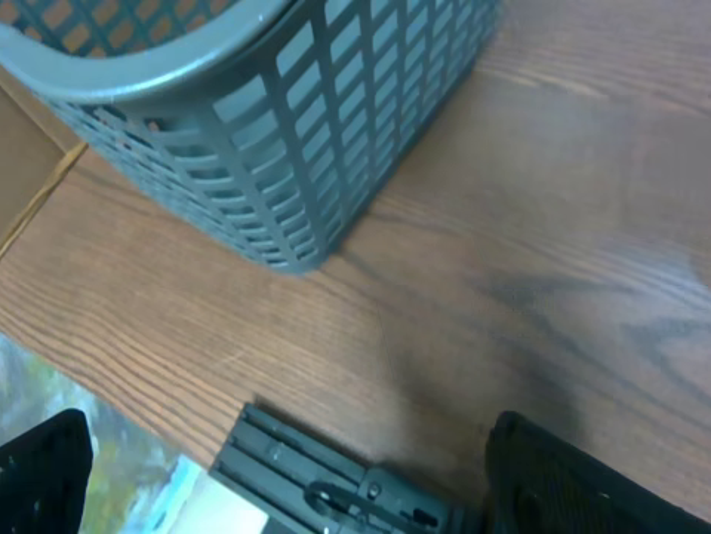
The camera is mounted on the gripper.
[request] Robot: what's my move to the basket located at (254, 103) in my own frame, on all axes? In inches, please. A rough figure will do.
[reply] left: 1 inch, then up: 2 inches, then forward: 6 inches
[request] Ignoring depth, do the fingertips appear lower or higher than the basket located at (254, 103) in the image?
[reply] lower
